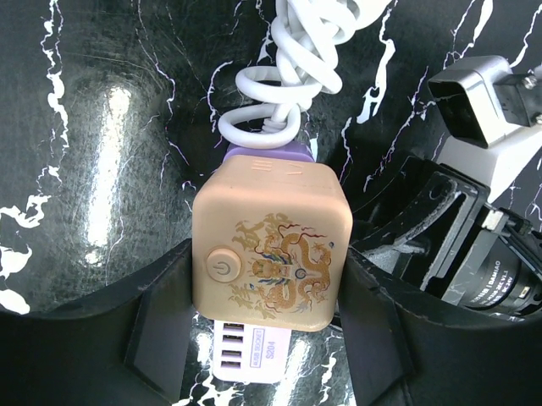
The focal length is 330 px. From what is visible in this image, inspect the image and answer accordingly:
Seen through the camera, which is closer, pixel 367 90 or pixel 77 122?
pixel 77 122

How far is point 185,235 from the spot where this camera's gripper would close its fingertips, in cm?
8.2

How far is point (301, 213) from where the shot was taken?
11.2 cm

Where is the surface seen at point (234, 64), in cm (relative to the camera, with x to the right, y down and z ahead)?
(-2.1, -7.9, 18.4)

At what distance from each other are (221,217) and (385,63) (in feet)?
0.52

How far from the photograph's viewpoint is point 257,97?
154 millimetres

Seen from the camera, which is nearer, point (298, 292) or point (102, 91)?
point (298, 292)

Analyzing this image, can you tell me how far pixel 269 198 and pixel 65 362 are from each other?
72 mm

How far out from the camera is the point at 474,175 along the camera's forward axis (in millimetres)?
176

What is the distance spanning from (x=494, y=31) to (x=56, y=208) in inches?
11.67

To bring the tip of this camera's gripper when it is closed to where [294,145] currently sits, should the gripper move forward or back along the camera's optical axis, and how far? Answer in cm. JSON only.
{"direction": "forward", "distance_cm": 3.1}

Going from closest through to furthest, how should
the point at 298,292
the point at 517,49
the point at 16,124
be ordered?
the point at 298,292, the point at 16,124, the point at 517,49

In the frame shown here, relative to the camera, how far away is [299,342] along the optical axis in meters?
0.27

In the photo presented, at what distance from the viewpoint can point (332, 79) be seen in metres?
0.16

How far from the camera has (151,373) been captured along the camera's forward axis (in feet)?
0.28

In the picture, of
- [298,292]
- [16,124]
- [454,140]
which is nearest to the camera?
[298,292]

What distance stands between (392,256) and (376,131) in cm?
9.0

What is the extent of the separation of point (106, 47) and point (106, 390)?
0.16 meters

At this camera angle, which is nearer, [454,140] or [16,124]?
[16,124]

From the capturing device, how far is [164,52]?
0.17 metres

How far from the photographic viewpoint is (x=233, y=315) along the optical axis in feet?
0.41

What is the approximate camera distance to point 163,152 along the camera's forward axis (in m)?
0.19

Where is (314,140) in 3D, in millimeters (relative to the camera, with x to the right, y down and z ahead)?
(27, -42, 211)

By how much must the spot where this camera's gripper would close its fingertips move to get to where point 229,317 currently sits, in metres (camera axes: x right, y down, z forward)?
(-0.014, 0.023, -0.025)

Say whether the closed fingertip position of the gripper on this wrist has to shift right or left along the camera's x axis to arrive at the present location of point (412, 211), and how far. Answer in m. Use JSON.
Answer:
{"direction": "right", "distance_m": 0.073}

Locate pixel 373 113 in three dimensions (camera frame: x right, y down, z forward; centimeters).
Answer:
(6.7, -6.1, 21.5)

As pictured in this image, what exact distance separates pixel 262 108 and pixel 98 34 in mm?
89
